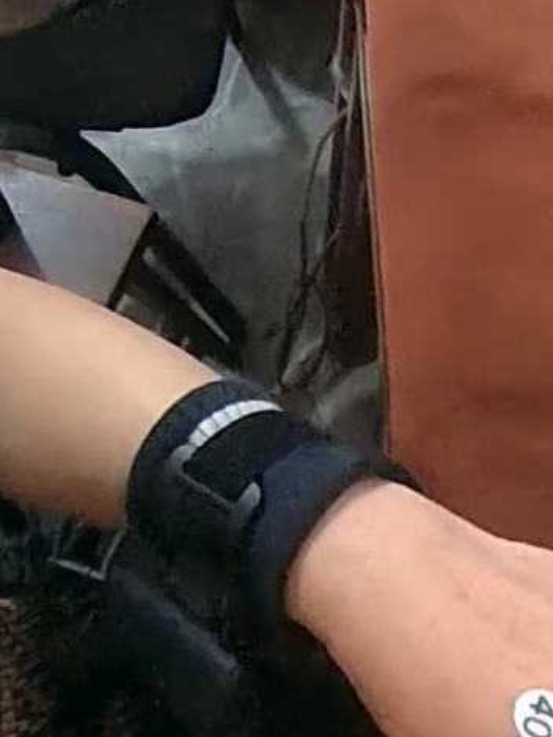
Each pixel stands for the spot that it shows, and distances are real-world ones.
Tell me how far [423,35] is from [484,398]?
0.16 m

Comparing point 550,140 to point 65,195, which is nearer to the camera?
point 550,140

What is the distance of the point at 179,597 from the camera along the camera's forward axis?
289mm

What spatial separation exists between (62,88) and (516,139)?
0.63 m

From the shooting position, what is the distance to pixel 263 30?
122.2 cm

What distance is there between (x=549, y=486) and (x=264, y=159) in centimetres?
111.9

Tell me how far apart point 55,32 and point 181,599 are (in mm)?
677

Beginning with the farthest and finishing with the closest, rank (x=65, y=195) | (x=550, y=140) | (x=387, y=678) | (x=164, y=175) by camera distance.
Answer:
(x=164, y=175) > (x=65, y=195) > (x=550, y=140) > (x=387, y=678)

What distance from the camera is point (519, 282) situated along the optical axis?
1.021ft

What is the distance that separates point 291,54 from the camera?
1.26 meters

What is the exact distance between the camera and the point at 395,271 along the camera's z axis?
0.32m

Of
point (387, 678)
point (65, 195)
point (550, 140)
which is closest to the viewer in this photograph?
point (387, 678)

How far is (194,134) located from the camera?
1.31m

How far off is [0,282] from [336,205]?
49.5 centimetres

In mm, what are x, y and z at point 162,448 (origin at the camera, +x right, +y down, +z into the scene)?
(-36, 25, 283)

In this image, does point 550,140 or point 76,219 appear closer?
point 550,140

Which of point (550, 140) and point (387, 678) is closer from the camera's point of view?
point (387, 678)

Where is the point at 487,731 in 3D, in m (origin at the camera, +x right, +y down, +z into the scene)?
(0.051, 0.087, 0.224)

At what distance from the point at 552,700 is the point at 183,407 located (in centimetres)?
13.6

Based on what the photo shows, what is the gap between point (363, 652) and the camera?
0.24m

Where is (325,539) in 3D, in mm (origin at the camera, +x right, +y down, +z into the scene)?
(14, 47, 249)

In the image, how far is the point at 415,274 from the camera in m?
0.32

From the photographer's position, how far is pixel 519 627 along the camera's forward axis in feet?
0.78
